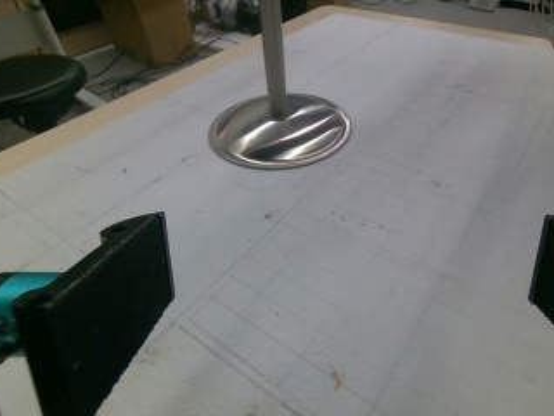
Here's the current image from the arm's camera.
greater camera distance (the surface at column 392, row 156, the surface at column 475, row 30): the surface at column 475, row 30
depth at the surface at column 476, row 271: 24.3 cm
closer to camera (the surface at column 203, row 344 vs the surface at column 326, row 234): the surface at column 203, row 344
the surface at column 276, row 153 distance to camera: 35.9 cm
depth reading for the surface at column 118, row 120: 44.4 cm
